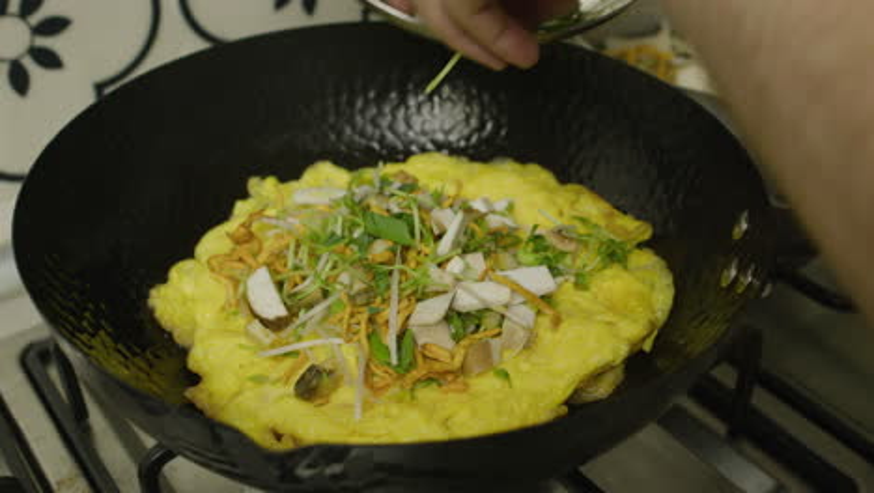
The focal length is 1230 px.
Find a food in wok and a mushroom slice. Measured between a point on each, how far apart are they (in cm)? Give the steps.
Food in wok: at (411, 303), depth ~ 60.3 cm
Mushroom slice: at (266, 299), depth ~ 60.9 cm
Gap in the image plane ~ 7.2 cm
Depth gap = 60.9 - 60.3 = 0.6 cm
Total distance = sqrt(gap in the image plane**2 + depth gap**2) = sqrt(7.2**2 + 0.6**2) = 7.2 cm
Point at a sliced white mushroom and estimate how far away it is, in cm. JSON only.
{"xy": [480, 295], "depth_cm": 60.3}
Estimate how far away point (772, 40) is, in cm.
37.7
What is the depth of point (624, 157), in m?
0.692
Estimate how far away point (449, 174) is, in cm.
70.3
